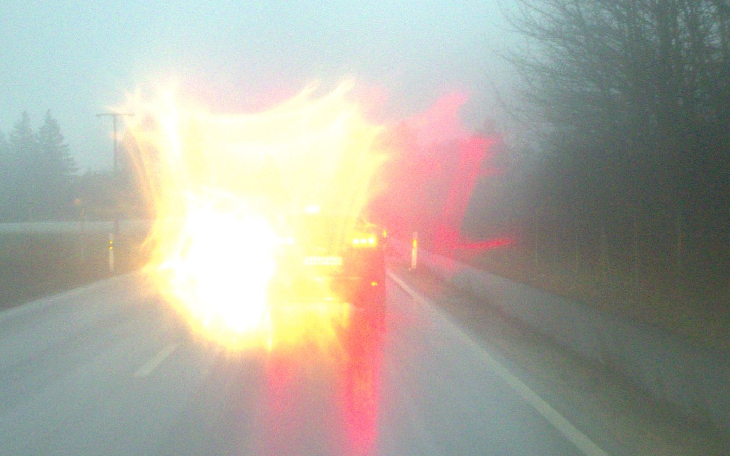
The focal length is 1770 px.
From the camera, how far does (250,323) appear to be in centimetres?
2332

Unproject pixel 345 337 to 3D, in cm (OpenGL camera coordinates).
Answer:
(-27, -147, -2375)

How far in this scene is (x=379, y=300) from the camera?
23420 mm

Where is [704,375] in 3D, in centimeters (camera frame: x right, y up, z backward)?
(266, -115, -1390)

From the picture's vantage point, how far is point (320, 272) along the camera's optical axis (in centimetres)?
2338

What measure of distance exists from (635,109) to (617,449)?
94.0 ft

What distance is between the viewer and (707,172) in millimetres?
37562

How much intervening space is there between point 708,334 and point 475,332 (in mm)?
4369

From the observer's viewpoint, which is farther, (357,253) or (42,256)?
(42,256)

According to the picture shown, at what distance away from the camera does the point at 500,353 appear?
62.3 ft

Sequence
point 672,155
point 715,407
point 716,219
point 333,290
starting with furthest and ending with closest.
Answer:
point 716,219
point 672,155
point 333,290
point 715,407

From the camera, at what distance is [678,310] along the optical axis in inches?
1179

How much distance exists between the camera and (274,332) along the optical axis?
921 inches

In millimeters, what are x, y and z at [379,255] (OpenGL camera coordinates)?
(195, -361, -23492)

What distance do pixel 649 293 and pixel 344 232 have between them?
42.8ft

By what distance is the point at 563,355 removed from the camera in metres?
20.9

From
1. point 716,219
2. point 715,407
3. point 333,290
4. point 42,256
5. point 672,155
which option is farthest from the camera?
point 42,256

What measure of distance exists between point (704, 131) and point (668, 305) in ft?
13.7

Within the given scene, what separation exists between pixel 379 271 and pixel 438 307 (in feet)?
3.04

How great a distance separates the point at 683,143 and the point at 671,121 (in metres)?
1.73

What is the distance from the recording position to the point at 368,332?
77.2ft

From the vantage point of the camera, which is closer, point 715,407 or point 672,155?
point 715,407

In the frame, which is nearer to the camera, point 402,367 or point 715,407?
point 715,407
